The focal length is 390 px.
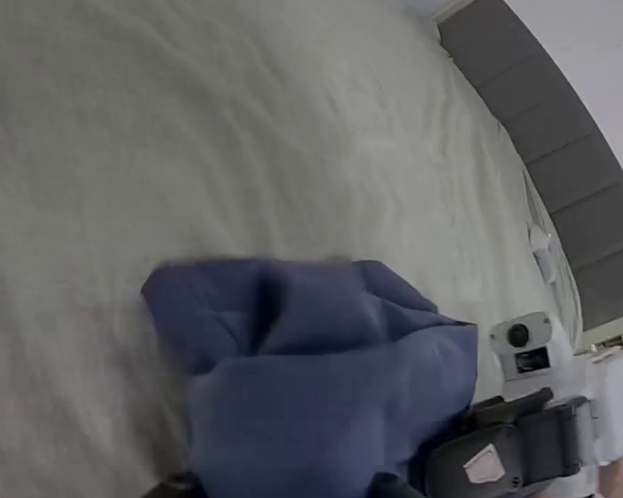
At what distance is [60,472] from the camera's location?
7.5 cm

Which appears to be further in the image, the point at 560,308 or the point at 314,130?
the point at 560,308

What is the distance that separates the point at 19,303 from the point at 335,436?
9.0 cm

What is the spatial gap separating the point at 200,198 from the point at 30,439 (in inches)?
4.05

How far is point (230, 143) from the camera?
0.573ft

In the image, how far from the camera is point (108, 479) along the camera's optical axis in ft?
0.272

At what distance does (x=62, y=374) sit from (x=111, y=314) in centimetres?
2.3

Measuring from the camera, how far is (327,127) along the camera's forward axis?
248 mm

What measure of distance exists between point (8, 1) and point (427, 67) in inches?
24.85

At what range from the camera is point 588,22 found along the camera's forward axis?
101.8 centimetres

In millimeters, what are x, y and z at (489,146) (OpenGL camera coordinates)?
(328, 193, -675)

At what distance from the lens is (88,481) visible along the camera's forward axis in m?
0.079

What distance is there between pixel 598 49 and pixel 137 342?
153.8 centimetres

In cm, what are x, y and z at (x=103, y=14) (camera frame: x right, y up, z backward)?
(-9.6, 11.5, -15.1)

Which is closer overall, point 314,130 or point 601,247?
point 314,130

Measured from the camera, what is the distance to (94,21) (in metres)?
0.146

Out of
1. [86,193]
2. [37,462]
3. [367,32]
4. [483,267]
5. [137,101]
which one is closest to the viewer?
[37,462]

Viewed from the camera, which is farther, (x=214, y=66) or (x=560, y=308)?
(x=560, y=308)

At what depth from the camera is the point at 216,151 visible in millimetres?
165

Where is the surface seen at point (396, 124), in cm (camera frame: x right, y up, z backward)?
(7.9, 11.6, -35.4)

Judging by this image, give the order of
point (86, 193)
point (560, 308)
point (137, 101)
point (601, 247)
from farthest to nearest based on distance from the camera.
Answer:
point (601, 247)
point (560, 308)
point (137, 101)
point (86, 193)

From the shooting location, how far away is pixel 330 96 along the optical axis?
27.5 centimetres
